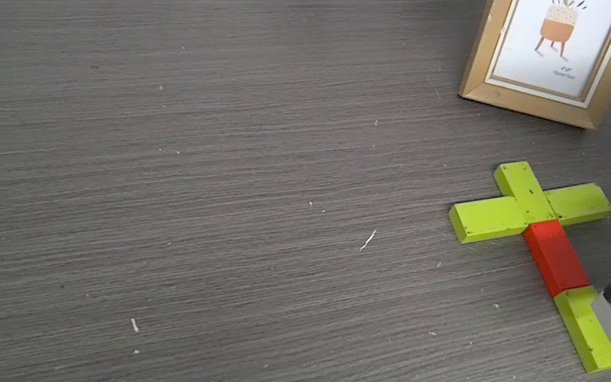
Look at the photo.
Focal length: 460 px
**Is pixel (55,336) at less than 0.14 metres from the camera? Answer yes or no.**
No

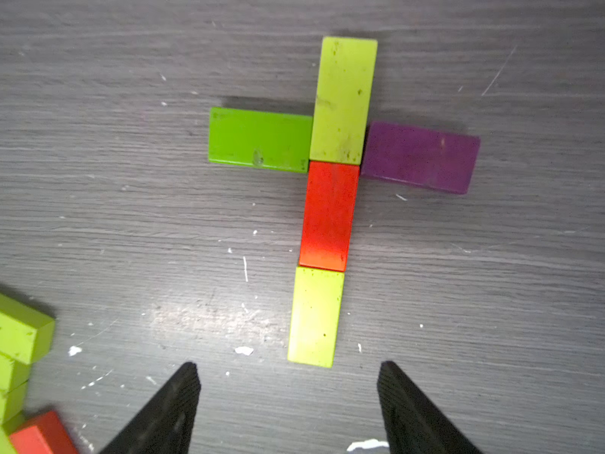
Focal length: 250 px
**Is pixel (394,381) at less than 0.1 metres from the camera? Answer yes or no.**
Yes

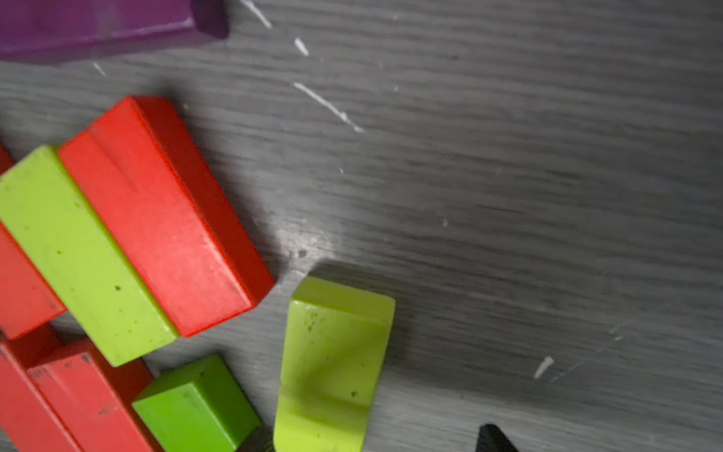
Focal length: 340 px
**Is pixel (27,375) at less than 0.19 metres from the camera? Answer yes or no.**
Yes

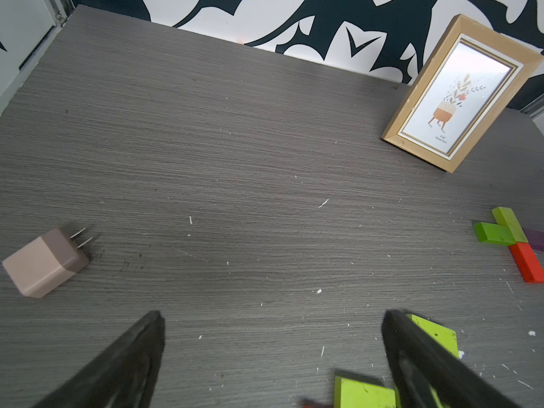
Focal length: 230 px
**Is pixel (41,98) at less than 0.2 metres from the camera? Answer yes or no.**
No

